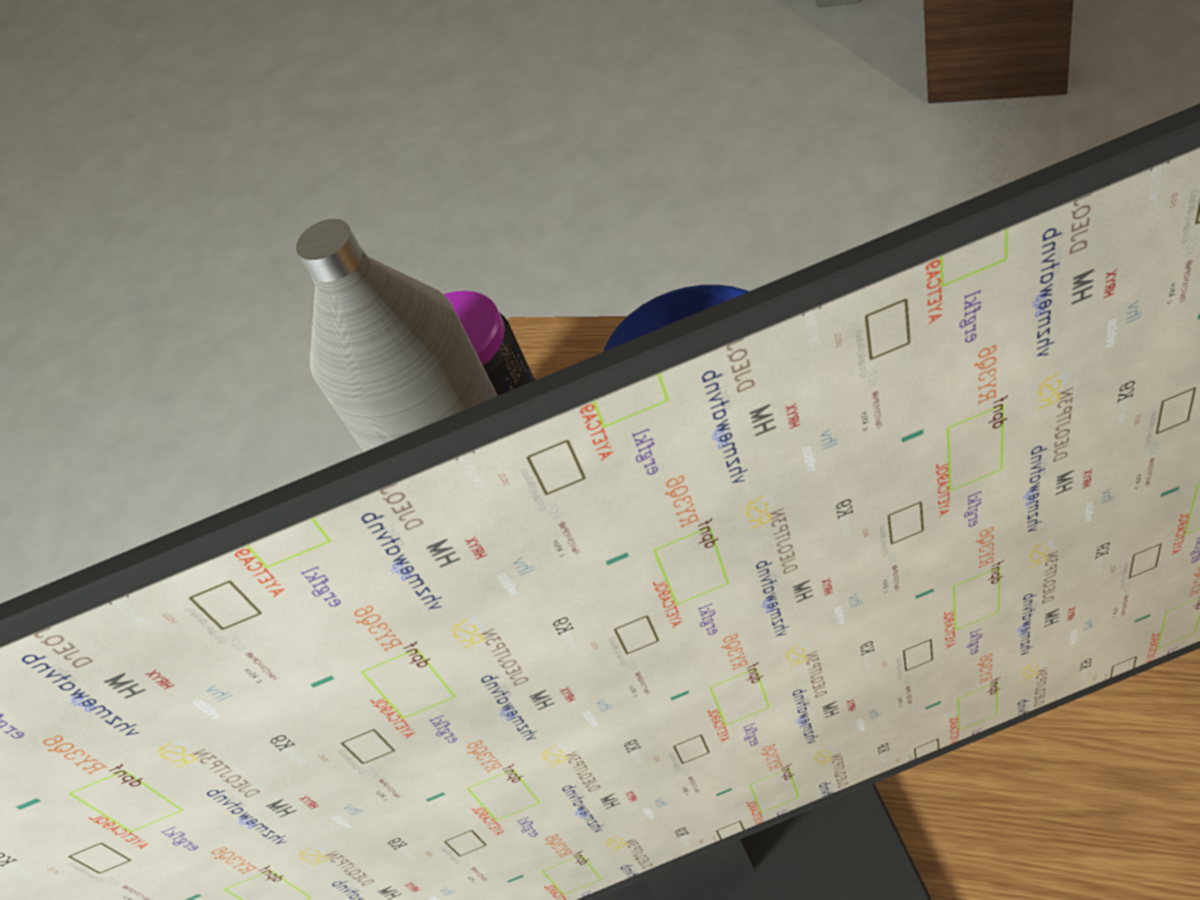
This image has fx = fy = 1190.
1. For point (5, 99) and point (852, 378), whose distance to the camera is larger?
Of the two, point (5, 99) and point (852, 378), the farther is point (5, 99).
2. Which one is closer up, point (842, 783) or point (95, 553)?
Checking point (842, 783) against point (95, 553), the one with less depth is point (842, 783).
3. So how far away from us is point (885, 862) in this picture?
Point (885, 862) has a depth from the camera of 655 mm.
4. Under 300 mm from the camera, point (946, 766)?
No
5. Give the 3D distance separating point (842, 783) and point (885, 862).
The direct distance between point (842, 783) and point (885, 862) works out to 97 mm.
